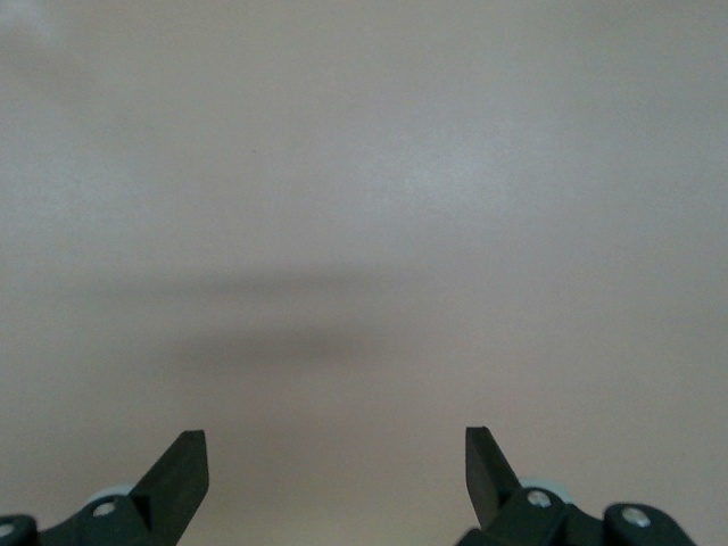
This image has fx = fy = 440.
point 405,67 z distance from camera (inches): 22.7
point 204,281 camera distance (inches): 24.4
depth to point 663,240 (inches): 23.5
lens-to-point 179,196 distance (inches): 23.8
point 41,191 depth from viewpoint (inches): 24.0
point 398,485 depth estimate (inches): 25.6
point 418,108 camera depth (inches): 22.9
